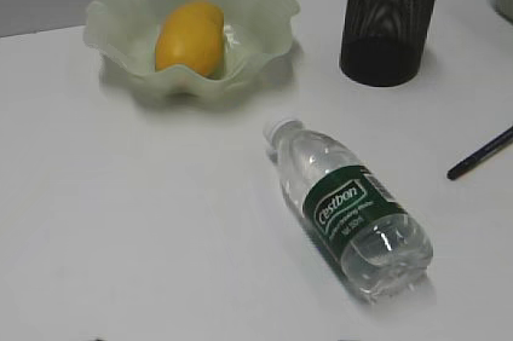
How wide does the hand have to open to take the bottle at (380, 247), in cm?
About 5.6 cm
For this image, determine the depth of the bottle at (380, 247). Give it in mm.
About 394 mm
